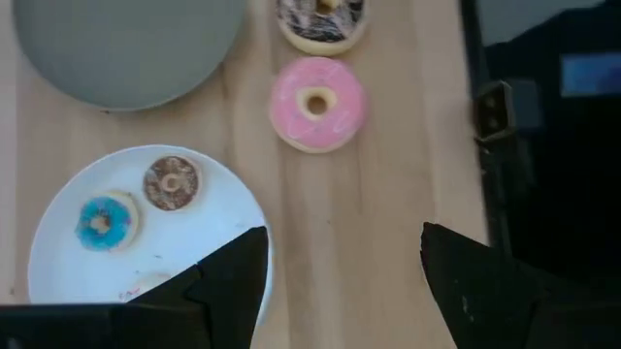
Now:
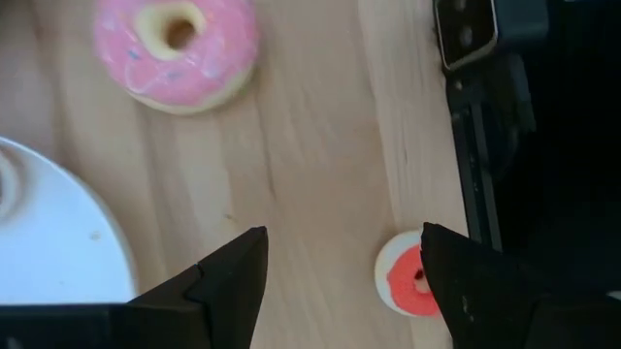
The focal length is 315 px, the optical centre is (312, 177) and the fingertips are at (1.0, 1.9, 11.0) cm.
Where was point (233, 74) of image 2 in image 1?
[349, 132]
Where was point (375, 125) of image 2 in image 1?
[429, 172]
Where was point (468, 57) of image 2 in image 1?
[492, 136]
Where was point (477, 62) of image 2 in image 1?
[497, 140]
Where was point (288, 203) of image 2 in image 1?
[369, 217]
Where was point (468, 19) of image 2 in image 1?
[493, 113]
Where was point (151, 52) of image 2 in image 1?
[305, 115]
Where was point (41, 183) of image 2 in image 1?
[217, 185]
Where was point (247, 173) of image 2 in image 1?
[345, 194]
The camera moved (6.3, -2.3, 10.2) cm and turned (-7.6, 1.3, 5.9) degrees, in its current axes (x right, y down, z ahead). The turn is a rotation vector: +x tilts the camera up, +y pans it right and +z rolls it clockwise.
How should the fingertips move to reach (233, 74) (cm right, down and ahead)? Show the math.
Match in image 1: (349, 132)
Lens distortion: small
Without the rotation = (349, 132) rotated by (7.6, -1.3, -5.9) degrees = (336, 85)
Shift in x = 336 - 233 = 103 px
Pixels from centre = 336 - 312 = 24 px
Depth = (focal length * move right - pixels from centre * move ahead) / shift = (315 * 6.3 - 24 * 10.2) / 103 = (1984.5 - 244.8) / 103 = 1739.7 / 103 = 16.9 cm
Right of the camera = (x - centre x) * depth / focal length = (233 - 312) * 16.9 / 315 = -4.2 cm
Down from the camera = (y - centre y) * depth / focal length = (74 - 177) * 16.9 / 315 = -5.5 cm
From the fingertips = (right, down, depth) - fingertips = (-4.2, -5.5, 16.9) - (1.0, 1.9, 11.0) = (-5.2, -7.4, 5.9) cm
Would closing now pinch that exact spot? no
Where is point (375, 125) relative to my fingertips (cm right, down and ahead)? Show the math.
Match in image 1: (429, 172)
Lens distortion: small
Without the rotation = (429, 172) rotated by (7.6, -1.3, -5.9) degrees = (419, 118)
Shift in x = 419 - 375 = 44 px
Pixels from centre = 419 - 312 = 107 px
Depth = (focal length * move right - pixels from centre * move ahead) / shift = (315 * 6.3 - 107 * 10.2) / 44 = (1984.5 - 1091.4) / 44 = 893.1 / 44 = 20.3 cm
Right of the camera = (x - centre x) * depth / focal length = (375 - 312) * 20.3 / 315 = 4.1 cm
Down from the camera = (y - centre y) * depth / focal length = (125 - 177) * 20.3 / 315 = -3.4 cm
From the fingertips = (right, down, depth) - fingertips = (4.1, -3.4, 20.3) - (1.0, 1.9, 11.0) = (3.1, -5.3, 9.3) cm
Would closing now pinch that exact spot? no
